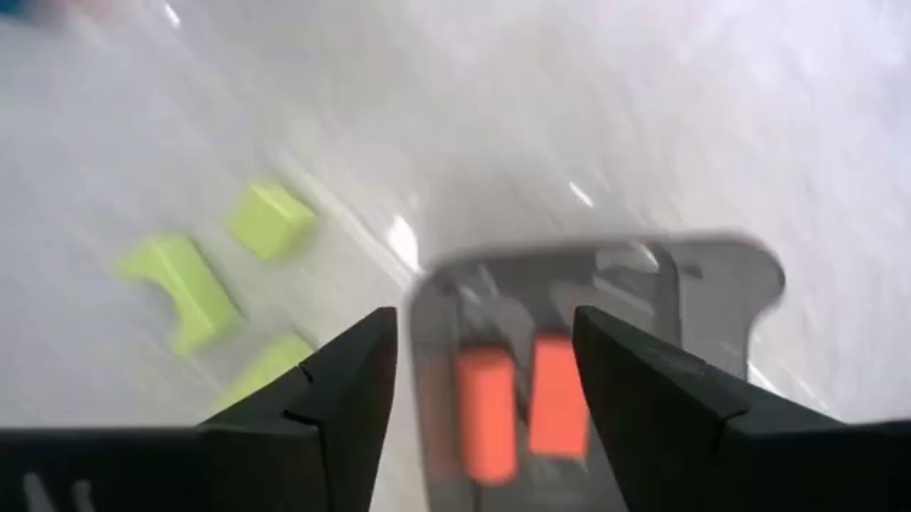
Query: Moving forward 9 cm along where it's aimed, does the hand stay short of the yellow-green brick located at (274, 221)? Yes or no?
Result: Yes
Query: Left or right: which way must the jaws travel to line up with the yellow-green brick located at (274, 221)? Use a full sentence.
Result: Aligning the TCP with the yellow-green brick located at (274, 221) requires a shift to the left.
